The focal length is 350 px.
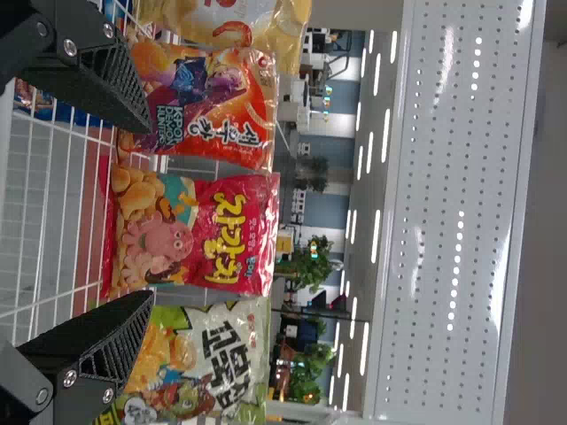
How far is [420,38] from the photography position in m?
0.488

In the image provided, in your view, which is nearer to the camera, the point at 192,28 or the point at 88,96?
the point at 88,96

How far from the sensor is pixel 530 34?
0.482 metres

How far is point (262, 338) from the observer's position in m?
0.474

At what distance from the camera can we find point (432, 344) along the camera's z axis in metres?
0.482

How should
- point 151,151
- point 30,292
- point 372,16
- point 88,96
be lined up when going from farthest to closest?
1. point 372,16
2. point 151,151
3. point 30,292
4. point 88,96

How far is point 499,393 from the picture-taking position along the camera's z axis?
0.481 m

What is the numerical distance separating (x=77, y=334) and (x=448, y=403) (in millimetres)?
529

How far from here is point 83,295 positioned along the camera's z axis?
0.397m

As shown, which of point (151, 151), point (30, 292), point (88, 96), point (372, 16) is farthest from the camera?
point (372, 16)

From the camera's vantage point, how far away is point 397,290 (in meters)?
0.488

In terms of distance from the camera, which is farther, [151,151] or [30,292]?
[151,151]

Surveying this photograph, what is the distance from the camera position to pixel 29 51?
8.9 centimetres

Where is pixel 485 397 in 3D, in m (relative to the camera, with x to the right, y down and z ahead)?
(0.275, 0.262, 0.481)

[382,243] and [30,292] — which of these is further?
[382,243]

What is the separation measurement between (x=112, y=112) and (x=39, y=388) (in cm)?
10.0

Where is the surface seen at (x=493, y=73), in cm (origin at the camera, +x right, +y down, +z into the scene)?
(28.7, -19.1, 48.2)

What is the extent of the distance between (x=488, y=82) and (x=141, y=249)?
1.670ft

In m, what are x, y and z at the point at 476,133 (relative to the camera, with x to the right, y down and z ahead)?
(0.263, -0.108, 0.483)

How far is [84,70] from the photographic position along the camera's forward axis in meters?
0.108

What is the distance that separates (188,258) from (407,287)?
0.980 ft

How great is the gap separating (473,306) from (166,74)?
0.502 meters

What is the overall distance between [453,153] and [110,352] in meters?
0.491
